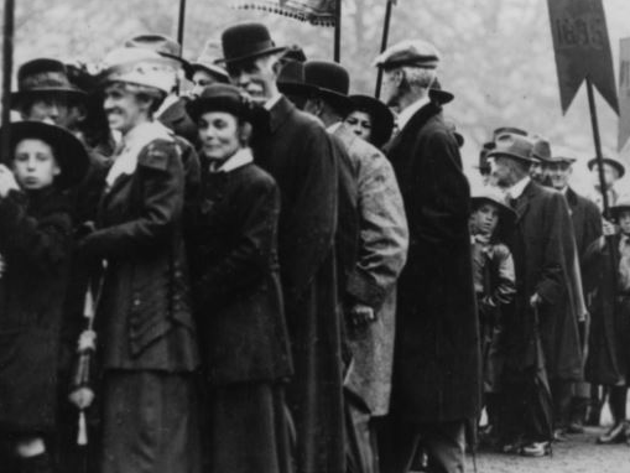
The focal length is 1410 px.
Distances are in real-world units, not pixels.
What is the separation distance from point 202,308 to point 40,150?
3.20ft

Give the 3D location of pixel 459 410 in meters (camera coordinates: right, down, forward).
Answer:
(0.76, 0.91, 7.42)

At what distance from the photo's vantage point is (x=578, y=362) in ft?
35.1

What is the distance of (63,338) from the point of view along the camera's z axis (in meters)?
5.94

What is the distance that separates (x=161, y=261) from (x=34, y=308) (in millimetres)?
571

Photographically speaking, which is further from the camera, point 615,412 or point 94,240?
point 615,412

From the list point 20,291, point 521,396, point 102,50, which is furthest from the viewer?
point 102,50

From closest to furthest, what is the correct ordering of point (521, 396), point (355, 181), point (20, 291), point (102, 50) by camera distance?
point (20, 291)
point (355, 181)
point (521, 396)
point (102, 50)

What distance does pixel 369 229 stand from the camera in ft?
23.7

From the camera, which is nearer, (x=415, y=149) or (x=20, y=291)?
(x=20, y=291)

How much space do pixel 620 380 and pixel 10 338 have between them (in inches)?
259

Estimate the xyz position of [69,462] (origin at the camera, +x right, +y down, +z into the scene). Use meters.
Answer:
(-1.04, 0.96, 6.10)

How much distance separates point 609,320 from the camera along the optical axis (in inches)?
440

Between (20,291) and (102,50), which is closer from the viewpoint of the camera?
(20,291)

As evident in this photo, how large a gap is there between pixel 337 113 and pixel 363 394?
1.47m

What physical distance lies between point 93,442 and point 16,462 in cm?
34

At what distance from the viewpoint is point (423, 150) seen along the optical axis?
7548 millimetres

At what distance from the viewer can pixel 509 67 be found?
15.1 m

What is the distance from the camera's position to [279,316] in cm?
633

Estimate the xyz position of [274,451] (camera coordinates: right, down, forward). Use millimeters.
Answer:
(-179, 942, 6248)

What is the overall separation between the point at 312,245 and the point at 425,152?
123cm

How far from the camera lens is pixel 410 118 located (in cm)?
764

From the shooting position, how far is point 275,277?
6.38 m
